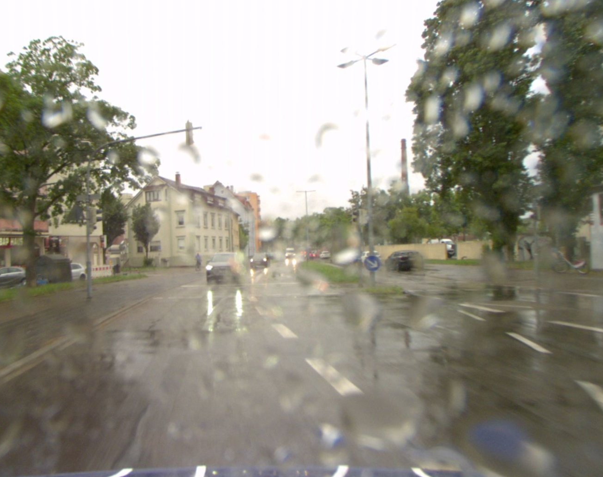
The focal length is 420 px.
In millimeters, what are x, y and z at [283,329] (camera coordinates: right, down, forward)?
(-496, 1972, 9126)

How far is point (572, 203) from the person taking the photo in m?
27.8

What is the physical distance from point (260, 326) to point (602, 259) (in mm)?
19719

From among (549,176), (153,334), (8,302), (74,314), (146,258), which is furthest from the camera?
(146,258)

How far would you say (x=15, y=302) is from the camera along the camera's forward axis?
12.2m

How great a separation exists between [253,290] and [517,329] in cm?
2071

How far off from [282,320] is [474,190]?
2400 cm

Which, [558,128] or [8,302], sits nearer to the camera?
[8,302]

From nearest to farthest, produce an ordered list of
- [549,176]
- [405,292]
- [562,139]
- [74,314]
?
[74,314], [405,292], [562,139], [549,176]

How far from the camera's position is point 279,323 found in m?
10.1

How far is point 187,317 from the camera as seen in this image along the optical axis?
34.0 ft

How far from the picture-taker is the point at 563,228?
30343 mm

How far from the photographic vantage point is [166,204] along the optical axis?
55.0m

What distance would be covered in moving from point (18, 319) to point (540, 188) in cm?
2866

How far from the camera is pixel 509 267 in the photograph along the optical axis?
99.5 feet

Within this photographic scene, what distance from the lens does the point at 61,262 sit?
19.5 m

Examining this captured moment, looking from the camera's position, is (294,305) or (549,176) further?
(549,176)

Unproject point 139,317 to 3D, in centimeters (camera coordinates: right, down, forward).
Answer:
(-428, 207, 1028)

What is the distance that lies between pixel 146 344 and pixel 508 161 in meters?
28.0

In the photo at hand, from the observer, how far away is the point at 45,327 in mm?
8366

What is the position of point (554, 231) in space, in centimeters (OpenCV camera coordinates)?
(1493, -34, 3072)

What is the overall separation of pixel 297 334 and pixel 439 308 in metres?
5.78

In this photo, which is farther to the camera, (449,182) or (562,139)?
(449,182)
